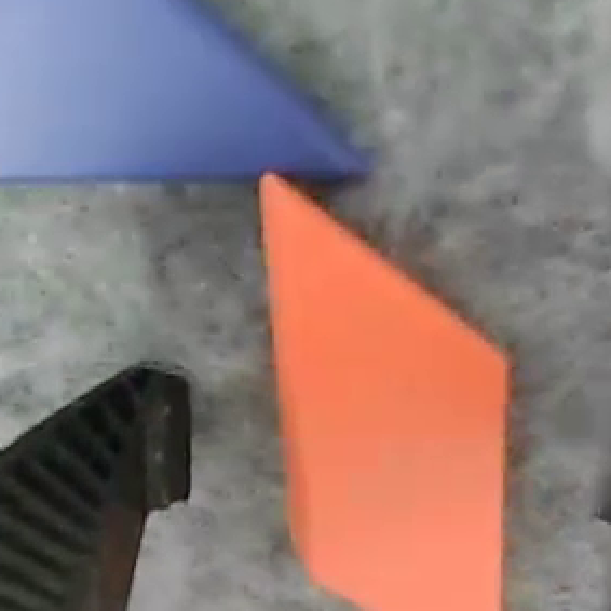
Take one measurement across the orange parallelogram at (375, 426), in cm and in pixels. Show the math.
Real span ≈ 2.6 cm
Edge pixels: (282, 435), (508, 415)
Apparent span = sqrt((508 - 282)^2 + (435 - 415)^2) = 227 px
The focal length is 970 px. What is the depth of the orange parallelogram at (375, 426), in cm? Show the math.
Depth = focal length * real span / apparent span = 970 * 2.6 / 227 = 11.1 cm
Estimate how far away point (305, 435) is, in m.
0.111
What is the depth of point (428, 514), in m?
0.116
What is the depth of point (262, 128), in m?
0.102
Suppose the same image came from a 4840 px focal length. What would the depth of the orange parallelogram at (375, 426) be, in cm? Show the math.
Depth = focal length * real span / apparent span = 4840 * 2.6 / 227 = 55.4 cm
